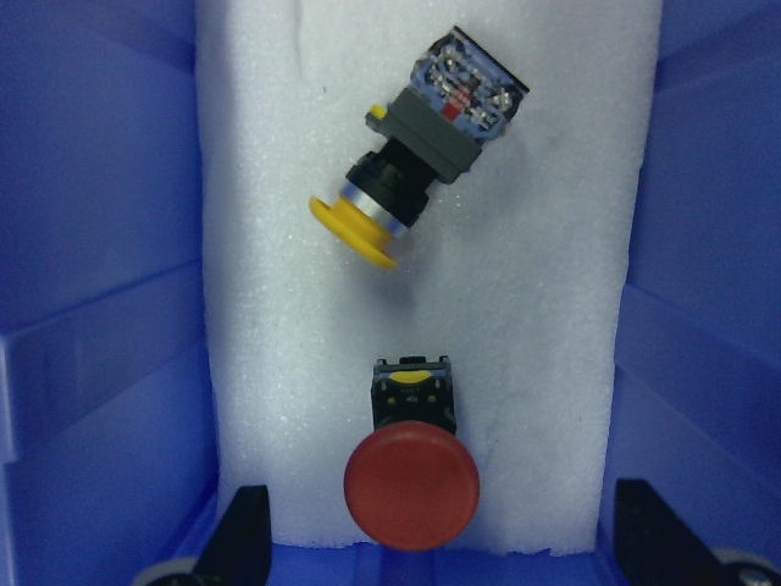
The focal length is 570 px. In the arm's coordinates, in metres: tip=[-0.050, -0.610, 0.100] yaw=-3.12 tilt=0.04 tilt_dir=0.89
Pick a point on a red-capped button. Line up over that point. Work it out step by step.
Red-capped button: at (411, 492)
Going straight down, the gripper lands at: (437, 498)
Offset right in the picture ≈ -0.008 m
Offset up in the picture ≈ 0.004 m
Picture right, in the arm's axes = (cos(yaw), sin(yaw)) = (cos(-3.12), sin(-3.12)) = (-1.000, -0.022)
Picture up, in the arm's axes = (-sin(yaw), cos(yaw)) = (0.022, -1.000)
Move = offset right × picture right + offset up × picture up = -0.008 × (-1.000, -0.022) + 0.004 × (0.022, -1.000) = (0.008, -0.004) m
Goal = tip + move = (-0.050, -0.610) + (0.008, -0.004) = (-0.042, -0.614) m
Distance to move = √(0.008² + (-0.004)²) = 0.009 m
Lined up to begin with (within 0.02 m)? 0.009 < 0.02, so yes
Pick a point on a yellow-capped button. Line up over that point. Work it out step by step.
Yellow-capped button: at (414, 183)
Going straight down, the gripper lands at: (437, 498)
Offset right in the picture ≈ -0.006 m
Offset up in the picture ≈ 0.090 m
Picture right, in the arm's axes = (cos(yaw), sin(yaw)) = (cos(-3.12), sin(-3.12)) = (-1.000, -0.022)
Picture up, in the arm's axes = (-sin(yaw), cos(yaw)) = (0.022, -1.000)
Move = offset right × picture right + offset up × picture up = -0.006 × (-1.000, -0.022) + 0.090 × (0.022, -1.000) = (0.008, -0.090) m
Goal = tip + move = (-0.050, -0.610) + (0.008, -0.090) = (-0.042, -0.700) m
Distance to move = √(0.008² + (-0.090)²) = 0.090 m
Lined up to begin with (within 0.02 m)? 0.090 ≥ 0.02, so no
